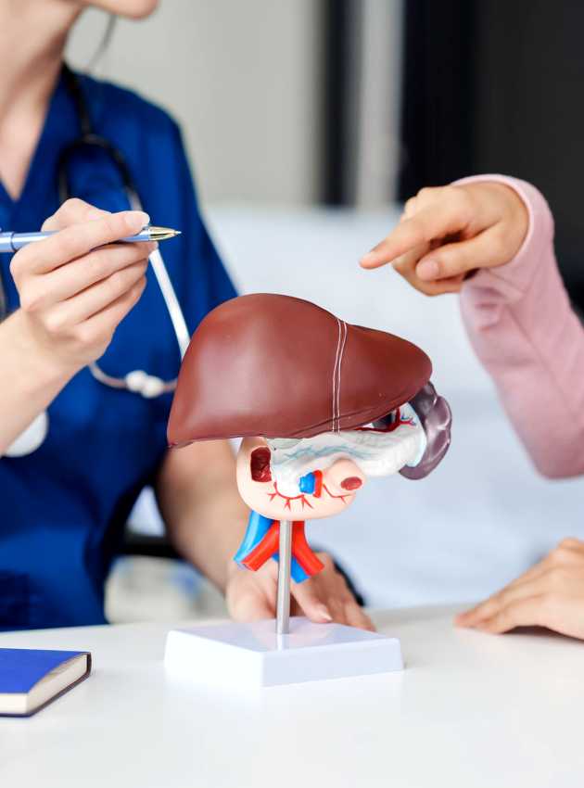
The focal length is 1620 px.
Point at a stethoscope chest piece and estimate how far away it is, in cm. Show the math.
Pixel: (30, 438)
Endpoints: (12, 456), (47, 413)
Apparent span = √((47 − 12)² + (456 − 413)²) = 55 px
True span ≈ 4.3 cm
Distance from the camera = focal length × true span ÷ apparent span = 1620 × 4.3 ÷ 55 = 126.7 cm
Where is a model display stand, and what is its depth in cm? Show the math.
Pixel: (298, 466)
Endpoints: (276, 683), (315, 308)
Apparent span = √((315 − 276)² + (683 − 308)²) = 377 px
True span ≈ 23.1 cm
Distance from the camera = focal length × true span ÷ apparent span = 1620 × 23.1 ÷ 377 = 99.3 cm
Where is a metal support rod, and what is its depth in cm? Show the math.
Pixel: (284, 578)
Endpoints: (282, 634), (285, 520)
Apparent span = √((285 − 282)² + (634 − 520)²) = 114 px
True span ≈ 7.2 cm
Distance from the camera = focal length × true span ÷ apparent span = 1620 × 7.2 ÷ 114 = 102.3 cm
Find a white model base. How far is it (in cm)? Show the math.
Pixel: (277, 653)
Endpoints: (164, 656), (399, 651)
Apparent span = √((399 − 164)² + (656 − 651)²) = 235 px
True span ≈ 14.6 cm
Distance from the camera = focal length × true span ÷ apparent span = 1620 × 14.6 ÷ 235 = 100.6 cm
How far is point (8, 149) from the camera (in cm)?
138.0
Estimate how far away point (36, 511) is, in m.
1.298
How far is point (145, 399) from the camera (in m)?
1.355
